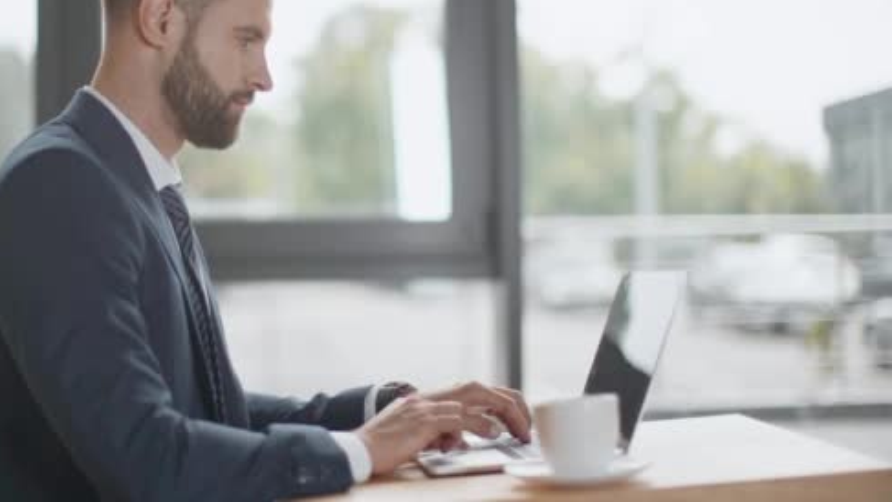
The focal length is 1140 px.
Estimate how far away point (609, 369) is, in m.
1.22
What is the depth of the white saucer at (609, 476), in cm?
103.5
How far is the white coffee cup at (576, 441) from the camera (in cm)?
101.3
